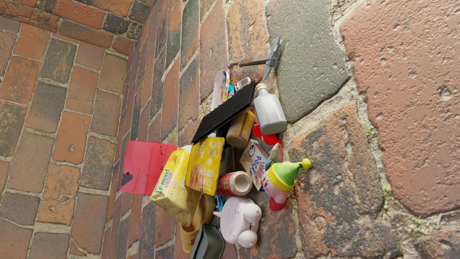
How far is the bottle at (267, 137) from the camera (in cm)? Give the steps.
Edges: (252, 129), (281, 144)
Physical size ≈ 8.8 cm
Size in pixels = √((281 − 252)² + (144 − 129)²) = 33 px
Focal length ≈ 330 px
Depth = focal length × physical size / size in pixels = 330 × 8.8 / 33 = 88.0 cm
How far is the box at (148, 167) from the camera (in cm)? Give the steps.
Edges: (153, 141), (143, 194)
Physical size ≈ 21.7 cm
Size in pixels = √((153 − 143)² + (194 − 141)²) = 54 px
Depth = focal length × physical size / size in pixels = 330 × 21.7 / 54 = 132.6 cm
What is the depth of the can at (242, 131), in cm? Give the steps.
Edges: (247, 109), (234, 147)
Physical size ≈ 12.0 cm
Size in pixels = √((247 − 234)² + (147 − 109)²) = 40 px
Depth = focal length × physical size / size in pixels = 330 × 12.0 / 40 = 99.0 cm
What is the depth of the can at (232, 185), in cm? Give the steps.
Edges: (217, 183), (252, 183)
Physical size ≈ 10.3 cm
Size in pixels = 252 − 217 = 35 px
Depth = focal length × physical size / size in pixels = 330 × 10.3 / 35 = 97.1 cm
